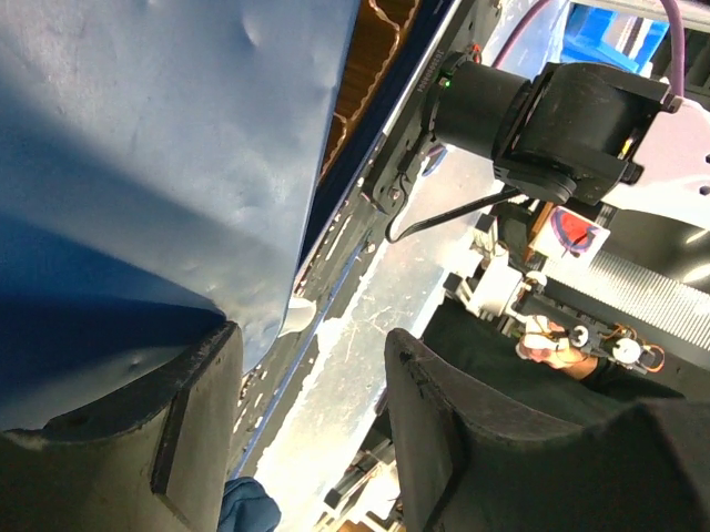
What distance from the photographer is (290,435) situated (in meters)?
0.484

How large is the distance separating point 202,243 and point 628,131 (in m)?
0.293

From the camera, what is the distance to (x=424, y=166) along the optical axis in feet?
1.528

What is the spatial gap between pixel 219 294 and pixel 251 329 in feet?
0.096

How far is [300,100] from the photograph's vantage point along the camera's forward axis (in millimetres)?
118

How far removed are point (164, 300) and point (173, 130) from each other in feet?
0.150

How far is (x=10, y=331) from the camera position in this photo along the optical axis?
0.089 meters

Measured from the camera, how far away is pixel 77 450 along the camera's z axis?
0.045m

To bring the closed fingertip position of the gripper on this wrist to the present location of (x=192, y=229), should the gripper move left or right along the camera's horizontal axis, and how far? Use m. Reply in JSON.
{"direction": "left", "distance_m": 0.025}

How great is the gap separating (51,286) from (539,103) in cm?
32.2

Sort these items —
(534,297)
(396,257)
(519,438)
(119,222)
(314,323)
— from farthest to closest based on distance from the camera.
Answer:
(534,297)
(396,257)
(314,323)
(119,222)
(519,438)

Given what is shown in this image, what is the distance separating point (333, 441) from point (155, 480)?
636 mm

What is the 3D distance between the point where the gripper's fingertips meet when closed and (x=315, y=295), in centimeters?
22.9

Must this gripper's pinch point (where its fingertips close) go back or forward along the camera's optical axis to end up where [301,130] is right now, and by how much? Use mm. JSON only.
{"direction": "back", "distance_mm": 24}

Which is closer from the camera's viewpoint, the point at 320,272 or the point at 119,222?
the point at 119,222

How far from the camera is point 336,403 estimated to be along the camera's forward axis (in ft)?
1.917

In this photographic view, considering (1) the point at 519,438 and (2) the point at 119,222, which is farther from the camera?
(2) the point at 119,222

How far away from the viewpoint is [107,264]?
0.323ft

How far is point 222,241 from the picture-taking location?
0.407 feet

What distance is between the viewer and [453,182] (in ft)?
1.857

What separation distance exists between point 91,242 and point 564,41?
2.618 ft

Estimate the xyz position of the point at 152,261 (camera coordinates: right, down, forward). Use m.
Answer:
(-0.047, -0.001, 0.109)

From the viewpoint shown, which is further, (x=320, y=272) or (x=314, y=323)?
(x=314, y=323)

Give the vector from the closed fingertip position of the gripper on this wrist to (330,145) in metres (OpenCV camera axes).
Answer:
(0.004, -0.065, 0.034)

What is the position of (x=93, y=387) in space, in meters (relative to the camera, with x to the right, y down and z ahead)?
(-0.066, 0.031, 0.116)

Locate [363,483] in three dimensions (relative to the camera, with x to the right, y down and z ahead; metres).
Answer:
(0.015, 0.427, 0.936)

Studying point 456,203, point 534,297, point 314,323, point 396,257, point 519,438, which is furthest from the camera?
point 534,297
